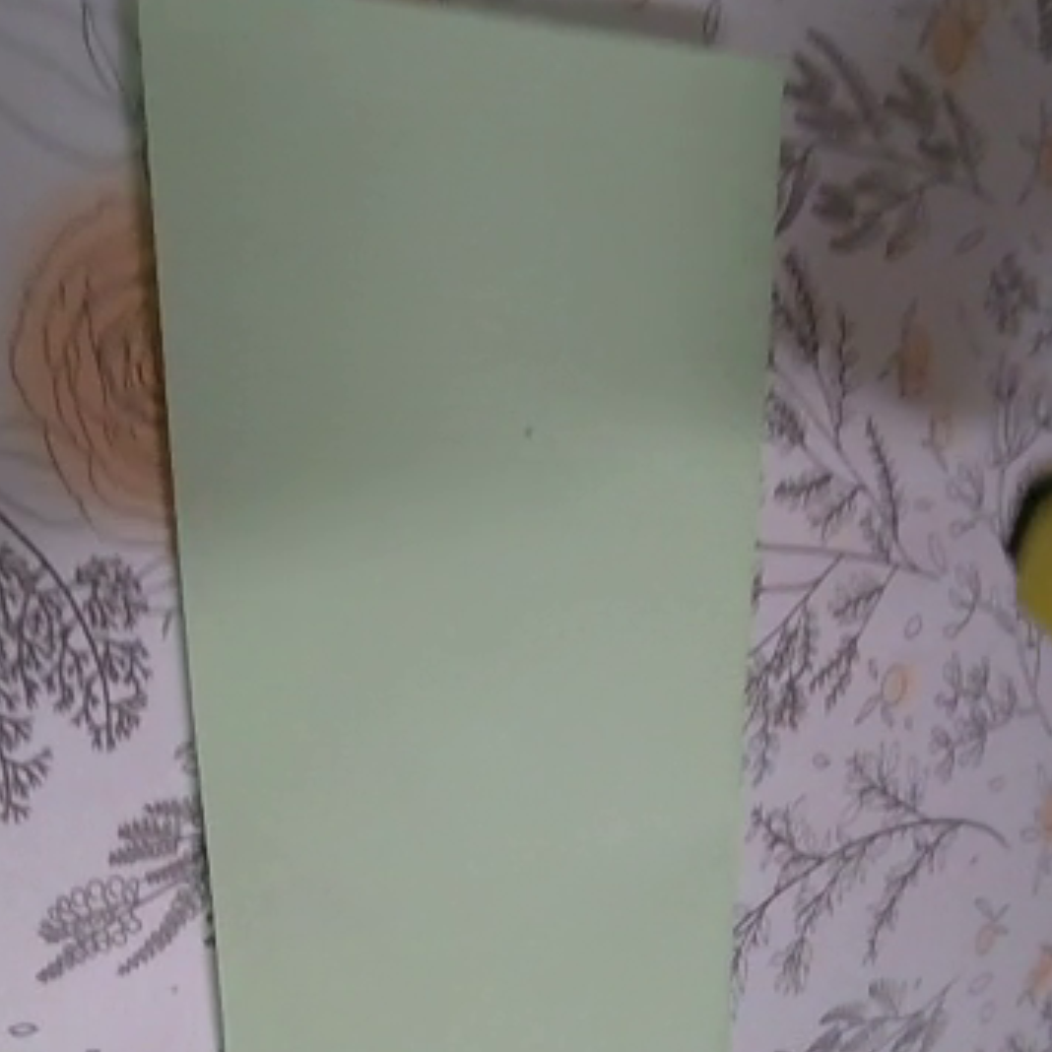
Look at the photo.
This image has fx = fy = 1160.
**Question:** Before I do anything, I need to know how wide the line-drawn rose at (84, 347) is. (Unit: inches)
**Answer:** 0.7 in.

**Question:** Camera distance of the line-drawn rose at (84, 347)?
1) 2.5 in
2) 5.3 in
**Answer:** 2

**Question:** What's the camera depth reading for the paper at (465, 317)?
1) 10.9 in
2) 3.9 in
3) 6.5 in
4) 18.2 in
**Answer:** 3

